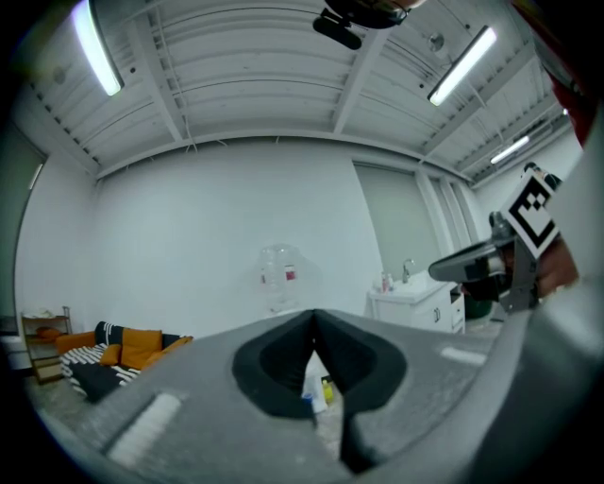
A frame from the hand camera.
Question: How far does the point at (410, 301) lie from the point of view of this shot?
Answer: It's roughly 93.6 cm from the lens.

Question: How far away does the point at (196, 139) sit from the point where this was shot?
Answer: Somewhere near 131.4 cm.

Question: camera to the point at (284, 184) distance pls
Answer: It's roughly 153.9 cm from the lens.

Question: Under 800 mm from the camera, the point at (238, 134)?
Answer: No.

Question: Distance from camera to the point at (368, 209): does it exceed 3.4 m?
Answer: No.

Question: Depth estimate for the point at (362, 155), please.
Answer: It's 199.4 cm away.

